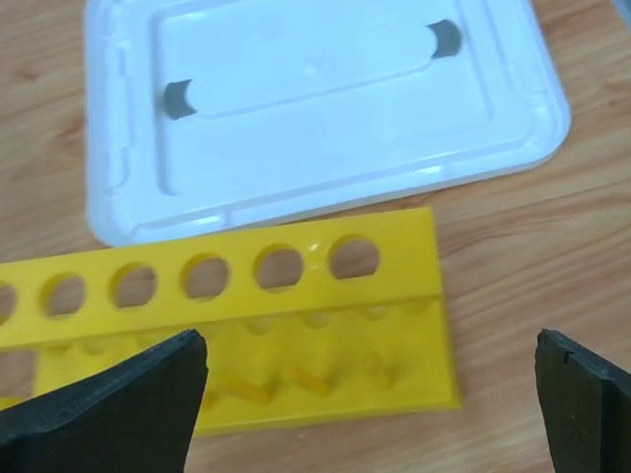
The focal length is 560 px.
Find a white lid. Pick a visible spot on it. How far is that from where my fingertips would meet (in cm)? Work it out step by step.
Where the fingertips would meet: at (369, 344), depth ≈ 14.9 cm
White lid: at (288, 104), depth ≈ 36.3 cm
Forward = object depth - fingertip depth = 36.3 - 14.9 = 21.4 cm
Right of the fingertips ≈ -6.1 cm
Down from the fingertips ≈ -12.8 cm
Total distance = sqrt(forward^2 + right^2 + down^2) = sqrt(21.4^2 + (-6.1)^2 + (-12.8)^2) = 25.7 cm
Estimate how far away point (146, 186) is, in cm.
35.0
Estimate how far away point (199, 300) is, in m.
0.235
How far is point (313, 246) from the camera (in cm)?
23.3
